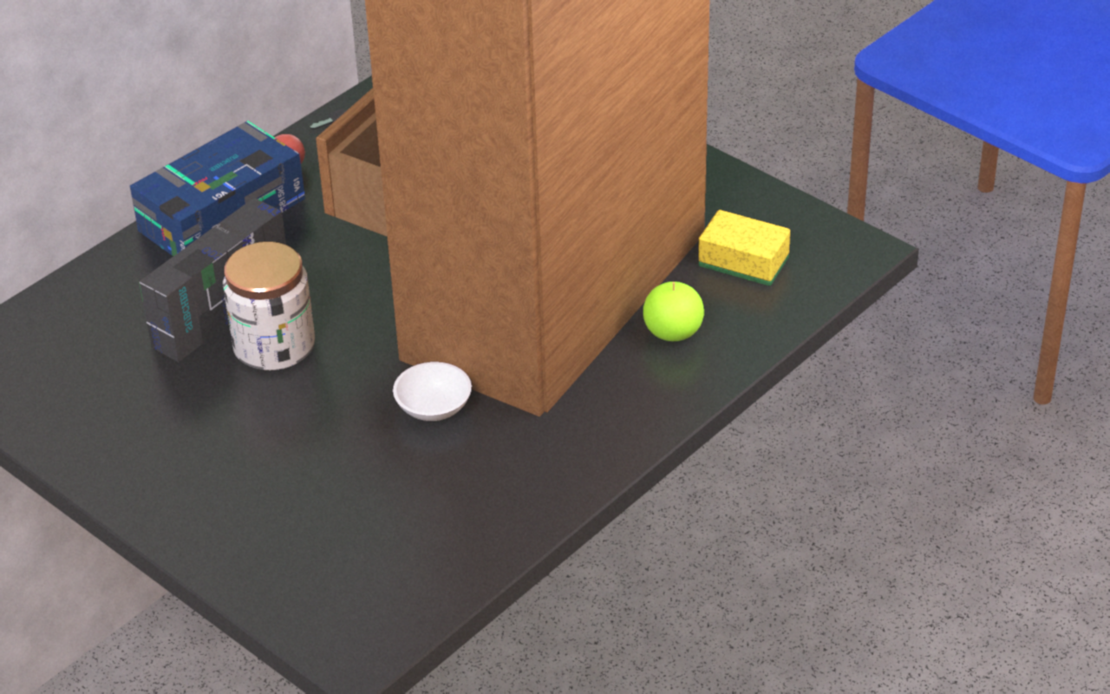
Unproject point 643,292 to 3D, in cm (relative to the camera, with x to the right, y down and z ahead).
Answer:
(9.5, -5.8, 242.5)

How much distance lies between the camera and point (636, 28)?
218.7 centimetres

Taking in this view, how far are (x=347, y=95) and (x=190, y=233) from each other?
1.140 feet

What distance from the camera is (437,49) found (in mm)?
2069

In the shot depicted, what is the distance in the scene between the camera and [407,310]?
2.320 m

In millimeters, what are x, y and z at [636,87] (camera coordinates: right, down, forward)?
(80, -255, 2232)

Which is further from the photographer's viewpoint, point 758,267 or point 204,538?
point 758,267

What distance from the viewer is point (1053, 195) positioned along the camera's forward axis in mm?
3921

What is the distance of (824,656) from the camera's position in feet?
10.371

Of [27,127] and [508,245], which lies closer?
[508,245]

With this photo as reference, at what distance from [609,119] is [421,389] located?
35.1 cm

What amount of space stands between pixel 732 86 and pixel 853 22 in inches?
12.48

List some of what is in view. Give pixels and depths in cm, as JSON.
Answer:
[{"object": "jar", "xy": [269, 306], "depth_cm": 230.4}]

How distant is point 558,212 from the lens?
2.176 meters

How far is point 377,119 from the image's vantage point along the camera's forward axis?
2.169 meters

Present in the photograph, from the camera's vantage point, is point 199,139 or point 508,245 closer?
point 508,245

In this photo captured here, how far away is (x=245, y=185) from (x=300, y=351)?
24.4 centimetres

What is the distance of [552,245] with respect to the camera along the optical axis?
218.9cm
